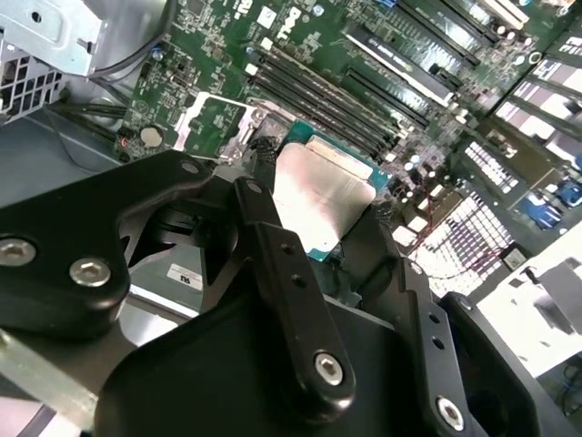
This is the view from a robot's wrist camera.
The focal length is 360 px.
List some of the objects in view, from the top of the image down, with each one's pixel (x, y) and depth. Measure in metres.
- green motherboard: [378, 78], 0.313 m
- black RAM module: [370, 86], 0.315 m

